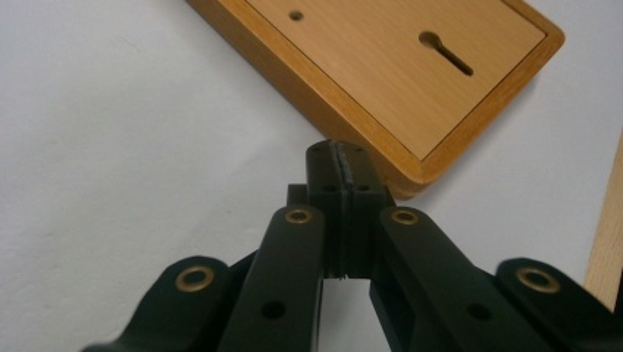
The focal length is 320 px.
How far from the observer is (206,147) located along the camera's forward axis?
126 mm

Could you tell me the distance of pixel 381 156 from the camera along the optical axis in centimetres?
11.9

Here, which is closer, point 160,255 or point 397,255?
point 397,255

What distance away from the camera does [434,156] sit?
121 millimetres

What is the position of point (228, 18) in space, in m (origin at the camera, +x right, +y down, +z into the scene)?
(-0.035, -0.067, 0.135)

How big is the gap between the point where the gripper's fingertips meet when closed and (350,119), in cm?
2.3

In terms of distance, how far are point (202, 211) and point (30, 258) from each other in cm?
5.4

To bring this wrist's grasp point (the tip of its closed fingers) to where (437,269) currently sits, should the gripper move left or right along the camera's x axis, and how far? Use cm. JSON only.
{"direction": "right", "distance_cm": 1.9}

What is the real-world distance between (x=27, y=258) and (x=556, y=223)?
0.653 feet

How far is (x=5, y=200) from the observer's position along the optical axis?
0.350 ft

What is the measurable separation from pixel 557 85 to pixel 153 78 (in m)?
0.20

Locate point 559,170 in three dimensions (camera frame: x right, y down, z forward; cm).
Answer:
(11.5, -0.3, 14.7)

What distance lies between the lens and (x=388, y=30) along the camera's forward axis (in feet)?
0.46

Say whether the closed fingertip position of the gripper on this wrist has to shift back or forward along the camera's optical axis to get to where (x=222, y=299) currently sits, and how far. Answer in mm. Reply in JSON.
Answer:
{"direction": "back", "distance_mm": 52}

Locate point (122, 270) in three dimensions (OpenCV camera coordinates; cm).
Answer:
(-6.2, 3.1, 10.4)

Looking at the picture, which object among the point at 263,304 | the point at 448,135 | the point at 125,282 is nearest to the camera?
the point at 263,304

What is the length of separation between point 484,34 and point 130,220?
17.1cm

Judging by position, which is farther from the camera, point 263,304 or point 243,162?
point 243,162

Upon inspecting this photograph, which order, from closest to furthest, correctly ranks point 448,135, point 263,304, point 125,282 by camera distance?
point 263,304 → point 125,282 → point 448,135

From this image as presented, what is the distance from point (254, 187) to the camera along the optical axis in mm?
122

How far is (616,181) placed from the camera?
0.15 meters

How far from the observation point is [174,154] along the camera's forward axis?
0.402 ft

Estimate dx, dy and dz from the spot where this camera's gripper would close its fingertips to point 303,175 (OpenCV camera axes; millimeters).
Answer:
(-8, 4, 20)

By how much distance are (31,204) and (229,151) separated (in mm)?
68

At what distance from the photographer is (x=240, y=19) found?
13.1cm

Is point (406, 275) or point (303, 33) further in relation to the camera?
point (303, 33)

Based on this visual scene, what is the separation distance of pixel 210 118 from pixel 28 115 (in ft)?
0.22
